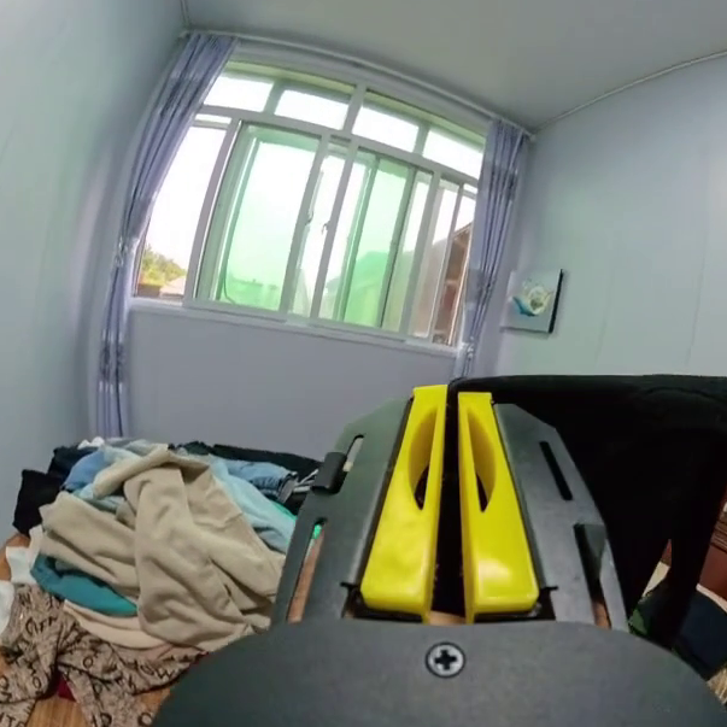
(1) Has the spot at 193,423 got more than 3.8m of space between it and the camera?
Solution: No.
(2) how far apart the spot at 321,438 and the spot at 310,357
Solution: 0.65m or so.
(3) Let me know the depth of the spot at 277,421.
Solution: Maybe 2.61m.
